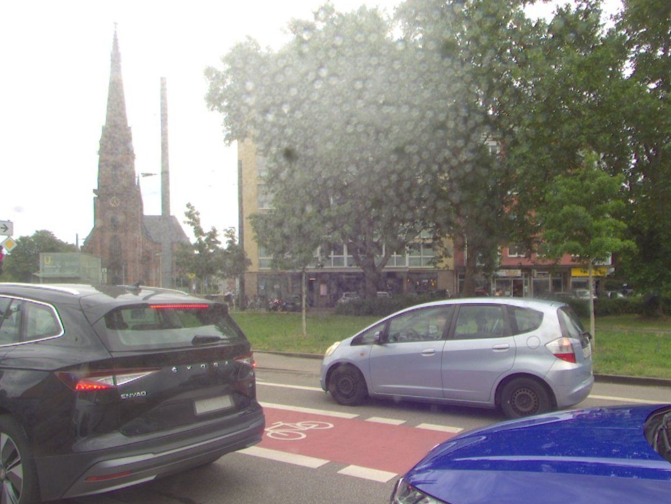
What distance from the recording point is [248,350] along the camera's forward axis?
4293 mm

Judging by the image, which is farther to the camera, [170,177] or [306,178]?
[170,177]

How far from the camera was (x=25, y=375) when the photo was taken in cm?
349

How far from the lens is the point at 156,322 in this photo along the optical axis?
13.4ft

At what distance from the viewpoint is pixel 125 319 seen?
3.70 metres

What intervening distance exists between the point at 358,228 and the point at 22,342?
29.1 meters

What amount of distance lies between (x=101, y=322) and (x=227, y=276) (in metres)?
34.6

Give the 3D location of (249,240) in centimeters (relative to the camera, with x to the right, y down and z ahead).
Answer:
(-806, -97, 5143)

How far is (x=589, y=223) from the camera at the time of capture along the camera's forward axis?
13.6m

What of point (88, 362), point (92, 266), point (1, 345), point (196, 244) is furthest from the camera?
point (92, 266)

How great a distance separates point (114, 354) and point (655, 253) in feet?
93.8

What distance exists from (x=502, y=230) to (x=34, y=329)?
3176cm

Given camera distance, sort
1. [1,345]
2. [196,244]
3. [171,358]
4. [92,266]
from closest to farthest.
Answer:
1. [171,358]
2. [1,345]
3. [196,244]
4. [92,266]

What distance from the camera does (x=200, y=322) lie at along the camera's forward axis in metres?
4.28

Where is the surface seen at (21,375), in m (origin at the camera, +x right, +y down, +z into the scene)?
(-2.03, 0.77, 3.54)

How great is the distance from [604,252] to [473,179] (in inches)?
683

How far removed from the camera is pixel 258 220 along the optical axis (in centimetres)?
4245

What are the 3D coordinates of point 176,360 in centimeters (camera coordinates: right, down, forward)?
(-108, 71, 368)

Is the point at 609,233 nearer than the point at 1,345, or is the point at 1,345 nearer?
the point at 1,345

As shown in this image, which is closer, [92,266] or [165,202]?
[165,202]

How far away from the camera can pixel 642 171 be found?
2675cm

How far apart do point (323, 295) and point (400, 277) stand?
24.4ft

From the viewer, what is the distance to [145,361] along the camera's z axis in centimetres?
349
